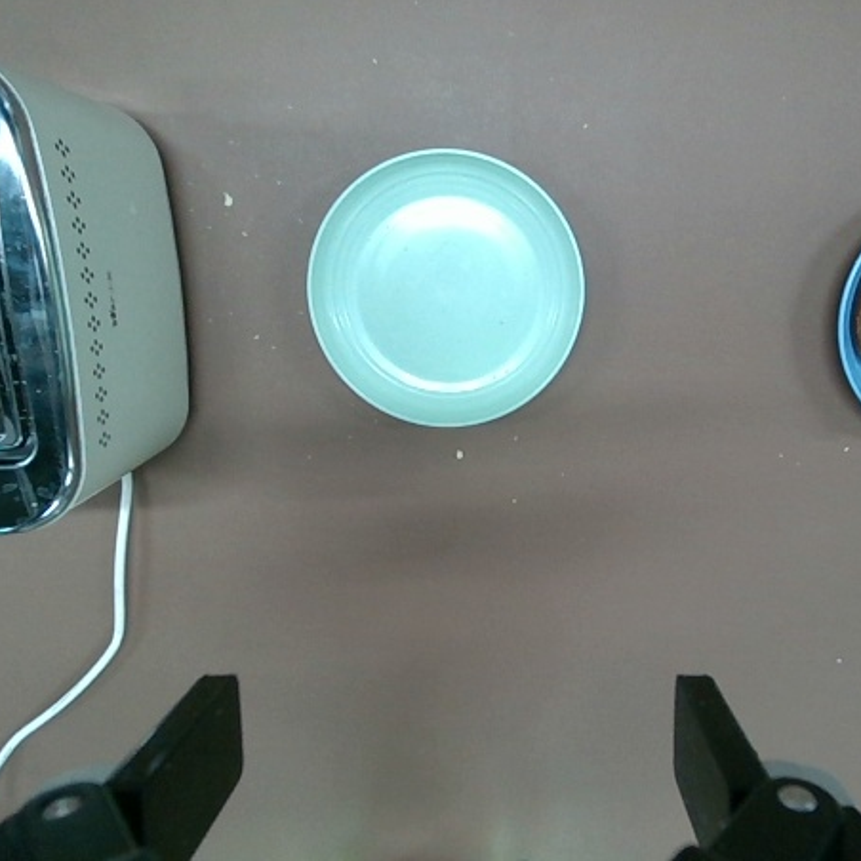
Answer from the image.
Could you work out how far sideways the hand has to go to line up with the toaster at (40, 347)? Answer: From here, 22.6 centimeters left.
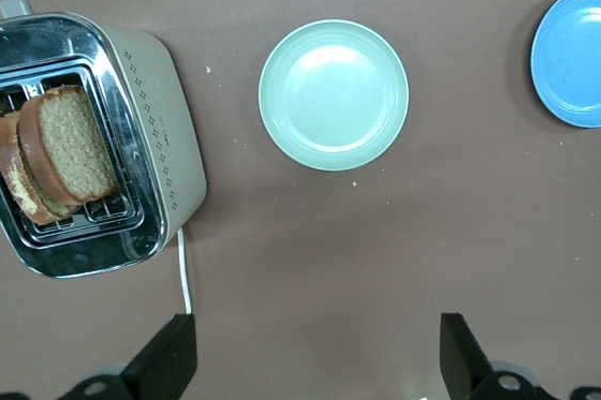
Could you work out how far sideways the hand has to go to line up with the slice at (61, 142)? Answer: From here, 23.6 centimeters left.
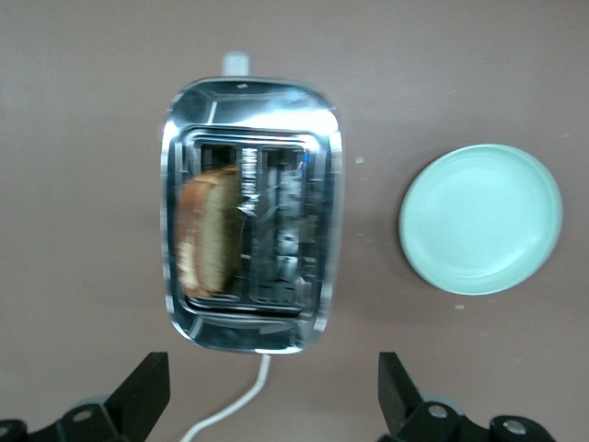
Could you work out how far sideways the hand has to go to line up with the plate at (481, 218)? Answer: From here, 25.5 centimeters right.
